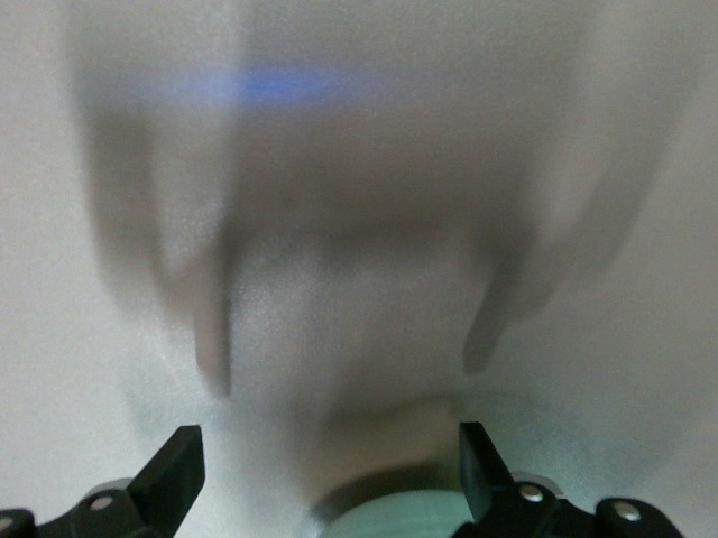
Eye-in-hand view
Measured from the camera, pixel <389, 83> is 4 inches away.
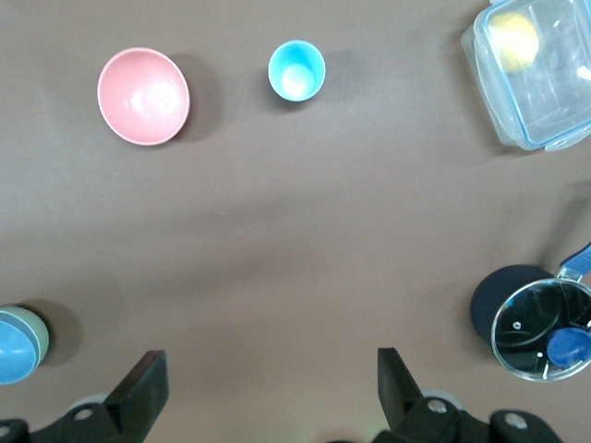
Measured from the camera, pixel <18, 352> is 23 inches away.
